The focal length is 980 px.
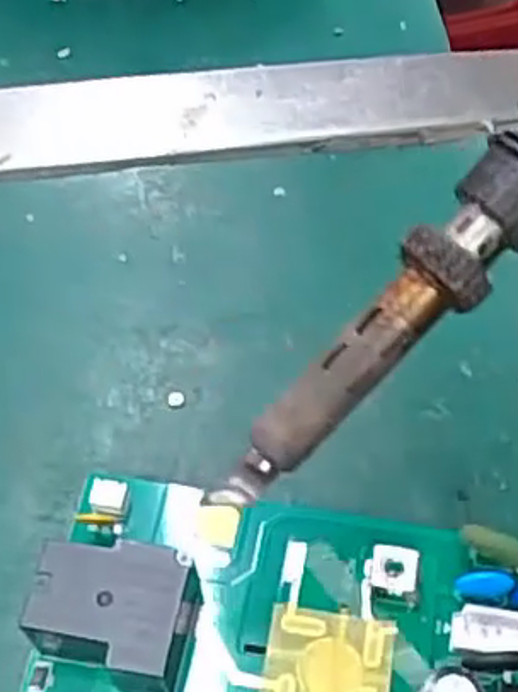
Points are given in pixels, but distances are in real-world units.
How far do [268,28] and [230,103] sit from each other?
0.039 metres

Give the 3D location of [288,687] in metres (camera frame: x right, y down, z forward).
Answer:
(0.007, 0.074, 0.215)

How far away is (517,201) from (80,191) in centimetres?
15.2

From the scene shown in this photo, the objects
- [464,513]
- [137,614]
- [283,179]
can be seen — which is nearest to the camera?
[137,614]

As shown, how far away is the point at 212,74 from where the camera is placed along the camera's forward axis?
0.302 metres

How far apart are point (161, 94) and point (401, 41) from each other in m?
0.080

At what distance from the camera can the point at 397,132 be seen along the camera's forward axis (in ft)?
0.970

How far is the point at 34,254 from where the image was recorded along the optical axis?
278 mm

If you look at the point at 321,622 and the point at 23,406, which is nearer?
the point at 321,622

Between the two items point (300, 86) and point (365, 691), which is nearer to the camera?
point (365, 691)

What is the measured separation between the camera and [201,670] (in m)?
0.216

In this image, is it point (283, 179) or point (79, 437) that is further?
point (283, 179)

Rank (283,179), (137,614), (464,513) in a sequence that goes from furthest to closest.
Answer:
(283,179)
(464,513)
(137,614)

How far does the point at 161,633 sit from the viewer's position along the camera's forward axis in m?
0.202

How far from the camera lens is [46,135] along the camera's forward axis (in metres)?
0.289

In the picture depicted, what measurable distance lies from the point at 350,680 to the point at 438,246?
10.0 cm

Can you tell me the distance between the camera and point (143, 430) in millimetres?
251

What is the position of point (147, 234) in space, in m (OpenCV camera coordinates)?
(-0.031, -0.032, 0.281)

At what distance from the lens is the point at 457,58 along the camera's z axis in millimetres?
308

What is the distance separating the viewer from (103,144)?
0.290 metres

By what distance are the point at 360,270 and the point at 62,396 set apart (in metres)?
0.089

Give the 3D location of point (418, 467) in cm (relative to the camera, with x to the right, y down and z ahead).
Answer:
(4.0, 3.1, 24.6)

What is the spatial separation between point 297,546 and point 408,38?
0.174 meters
